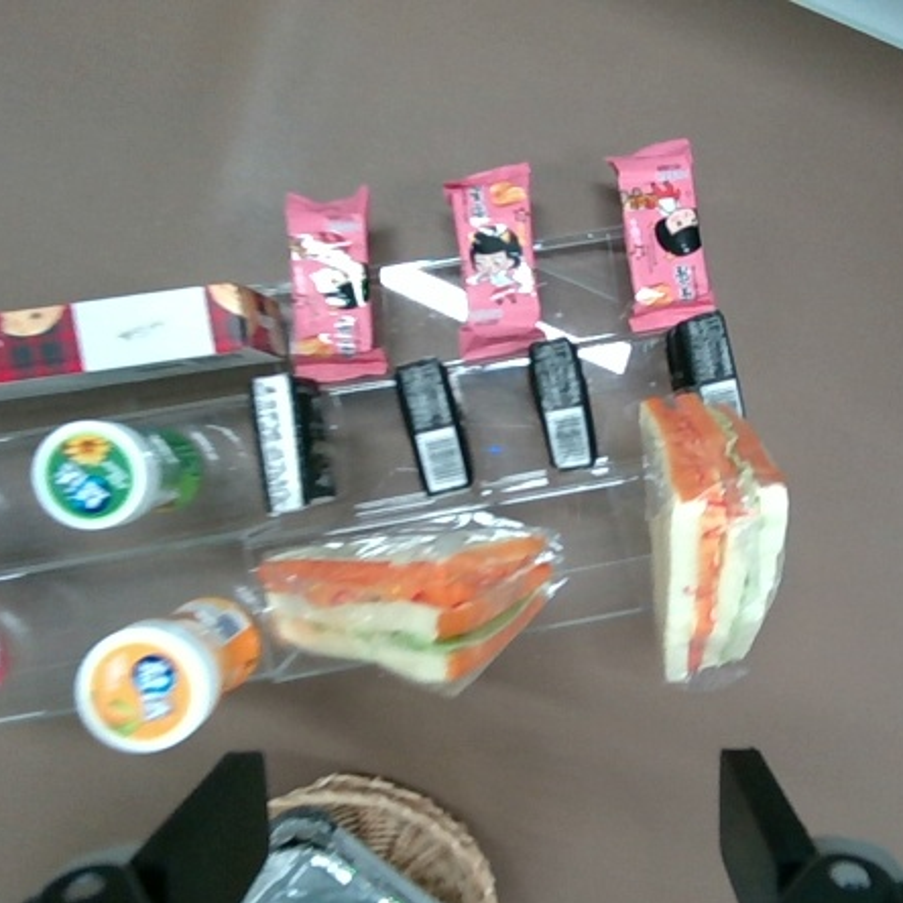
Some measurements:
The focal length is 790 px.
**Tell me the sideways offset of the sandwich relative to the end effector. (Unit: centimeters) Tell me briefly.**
About 7.5 cm right, I think.

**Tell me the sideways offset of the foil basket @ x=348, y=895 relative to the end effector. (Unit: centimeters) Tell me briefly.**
About 12.6 cm left, I think.

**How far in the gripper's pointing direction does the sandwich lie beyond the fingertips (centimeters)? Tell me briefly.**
17.8 cm in the pointing direction.

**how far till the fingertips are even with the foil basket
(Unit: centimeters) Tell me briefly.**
About 33.2 cm along the axis.

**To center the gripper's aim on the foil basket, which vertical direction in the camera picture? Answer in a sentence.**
Go down.

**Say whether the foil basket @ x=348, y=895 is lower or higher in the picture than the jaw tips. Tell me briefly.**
The foil basket @ x=348, y=895 is lower in the picture.

